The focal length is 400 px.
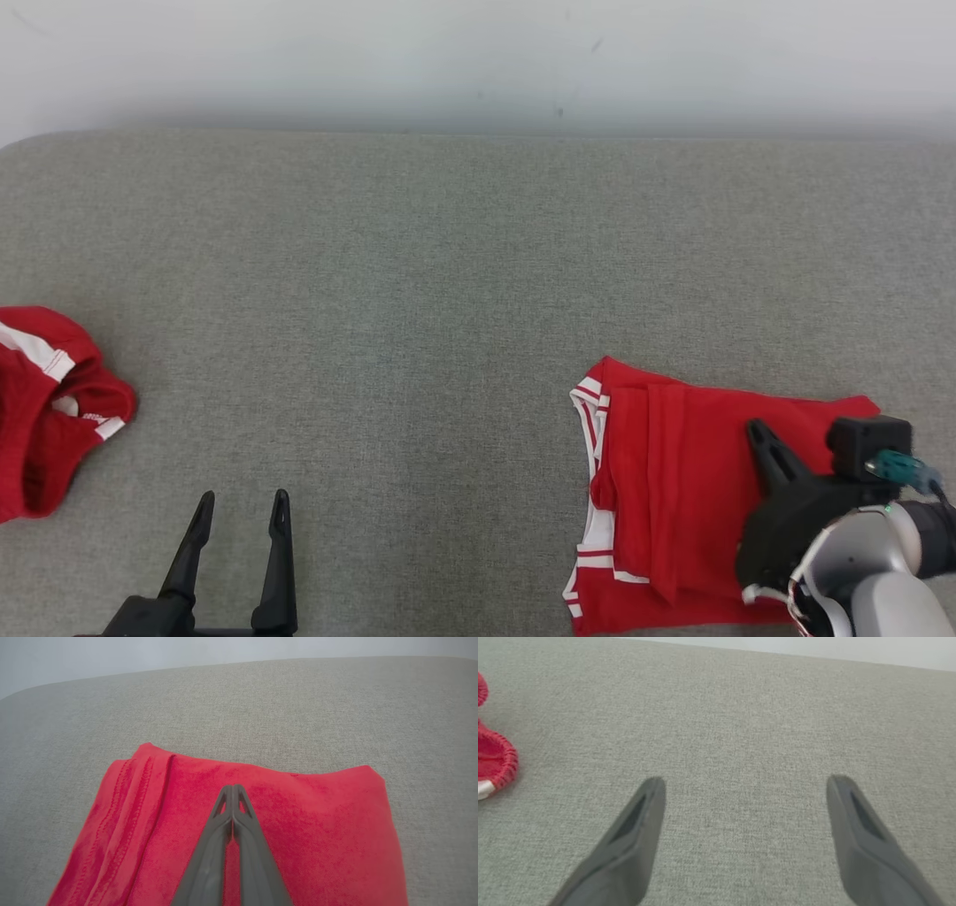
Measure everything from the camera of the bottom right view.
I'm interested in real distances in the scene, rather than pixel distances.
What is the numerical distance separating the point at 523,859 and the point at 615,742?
96mm

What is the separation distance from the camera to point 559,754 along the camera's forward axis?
9.76 inches

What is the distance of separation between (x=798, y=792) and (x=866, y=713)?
11.8cm

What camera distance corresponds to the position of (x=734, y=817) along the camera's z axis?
0.692ft

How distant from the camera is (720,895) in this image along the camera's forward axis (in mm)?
178

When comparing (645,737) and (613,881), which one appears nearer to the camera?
(613,881)

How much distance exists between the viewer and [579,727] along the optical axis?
27.1 cm

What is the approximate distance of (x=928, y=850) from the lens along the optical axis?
0.653 ft

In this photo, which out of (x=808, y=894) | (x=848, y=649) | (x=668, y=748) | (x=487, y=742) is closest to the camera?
(x=808, y=894)

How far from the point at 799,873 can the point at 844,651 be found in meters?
0.488

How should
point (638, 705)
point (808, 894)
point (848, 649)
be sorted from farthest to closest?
point (848, 649) → point (638, 705) → point (808, 894)

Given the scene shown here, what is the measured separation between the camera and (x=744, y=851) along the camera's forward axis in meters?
0.195

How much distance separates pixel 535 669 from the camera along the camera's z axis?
346 millimetres

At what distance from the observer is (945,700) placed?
0.342 meters

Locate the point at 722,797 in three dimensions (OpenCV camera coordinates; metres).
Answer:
(0.003, 0.015, 0.222)

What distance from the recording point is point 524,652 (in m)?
0.380

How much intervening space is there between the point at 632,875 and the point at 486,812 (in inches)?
6.35

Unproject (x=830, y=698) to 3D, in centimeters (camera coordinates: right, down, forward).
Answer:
(9.3, -6.0, 32.2)

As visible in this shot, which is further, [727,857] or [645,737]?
[645,737]

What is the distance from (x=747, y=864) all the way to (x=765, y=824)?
2.7cm

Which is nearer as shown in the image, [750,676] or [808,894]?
[808,894]

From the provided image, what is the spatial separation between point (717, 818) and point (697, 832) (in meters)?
0.014

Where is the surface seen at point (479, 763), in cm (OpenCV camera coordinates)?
(-13.1, -0.4, 22.1)
